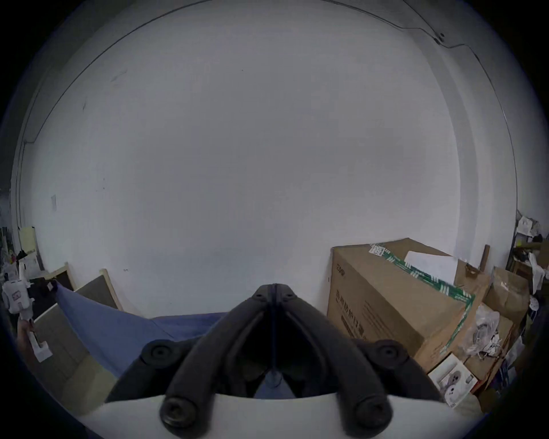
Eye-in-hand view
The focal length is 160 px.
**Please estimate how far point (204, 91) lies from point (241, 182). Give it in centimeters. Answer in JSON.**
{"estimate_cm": 54.6}

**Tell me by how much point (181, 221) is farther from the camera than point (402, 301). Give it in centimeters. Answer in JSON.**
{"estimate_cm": 40.7}

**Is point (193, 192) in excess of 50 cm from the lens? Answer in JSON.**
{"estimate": true}

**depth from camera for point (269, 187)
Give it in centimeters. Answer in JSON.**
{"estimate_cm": 73.2}

